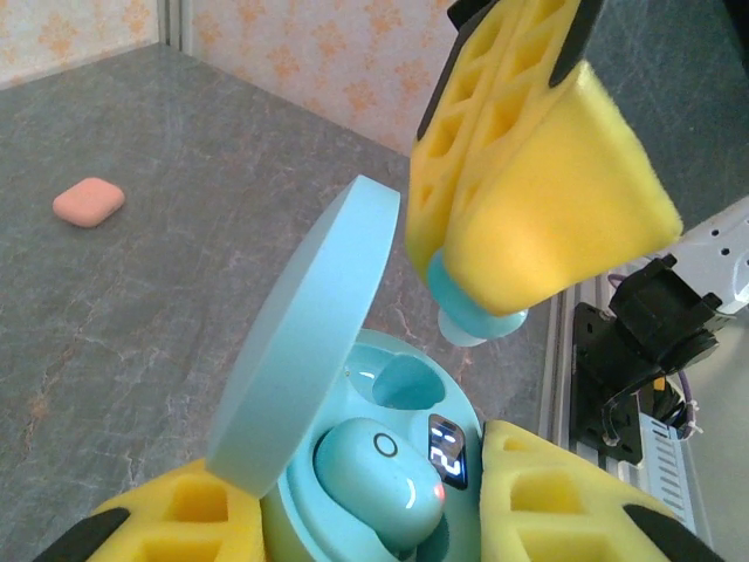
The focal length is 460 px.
The coral oval case — how wide is it in reality?

About 2.3 in across.

camera to the coral oval case distance pls

It's 17.3 in away.

